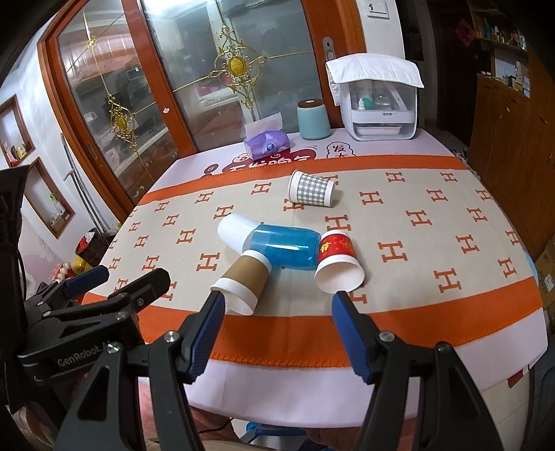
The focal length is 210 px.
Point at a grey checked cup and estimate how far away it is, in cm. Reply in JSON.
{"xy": [312, 192], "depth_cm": 40.8}
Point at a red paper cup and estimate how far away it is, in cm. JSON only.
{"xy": [338, 265], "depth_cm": 26.8}
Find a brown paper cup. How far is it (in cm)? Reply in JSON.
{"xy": [243, 279], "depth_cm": 28.9}
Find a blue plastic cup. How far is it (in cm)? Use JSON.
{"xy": [282, 248], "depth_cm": 32.3}
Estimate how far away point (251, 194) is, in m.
0.526
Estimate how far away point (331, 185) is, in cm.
39.9
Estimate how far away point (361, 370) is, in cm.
7.1
